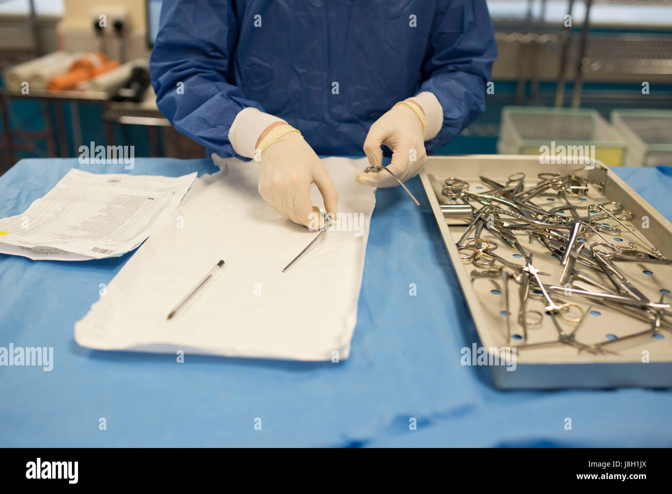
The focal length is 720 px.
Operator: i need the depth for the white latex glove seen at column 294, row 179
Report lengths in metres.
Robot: 1.012 metres
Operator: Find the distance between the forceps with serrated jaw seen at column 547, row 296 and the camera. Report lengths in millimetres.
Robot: 865 millimetres
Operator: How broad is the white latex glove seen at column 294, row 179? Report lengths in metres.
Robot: 0.100 metres
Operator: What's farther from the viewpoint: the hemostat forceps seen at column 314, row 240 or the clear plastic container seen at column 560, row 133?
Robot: the clear plastic container
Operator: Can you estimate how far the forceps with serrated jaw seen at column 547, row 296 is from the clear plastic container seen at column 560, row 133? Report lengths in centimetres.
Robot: 147.6 centimetres
